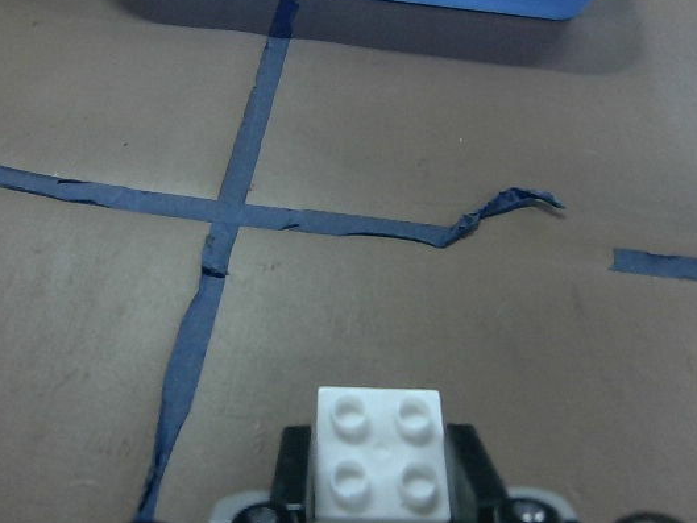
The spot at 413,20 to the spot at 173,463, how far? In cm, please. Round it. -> 22cm
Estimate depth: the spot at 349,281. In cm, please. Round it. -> 20cm
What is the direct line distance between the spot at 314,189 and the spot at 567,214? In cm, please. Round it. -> 9cm
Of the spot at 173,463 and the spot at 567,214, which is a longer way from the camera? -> the spot at 567,214
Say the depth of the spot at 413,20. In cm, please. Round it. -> 29cm
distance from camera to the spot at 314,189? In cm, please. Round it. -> 23cm
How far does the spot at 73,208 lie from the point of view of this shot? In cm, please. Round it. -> 21cm
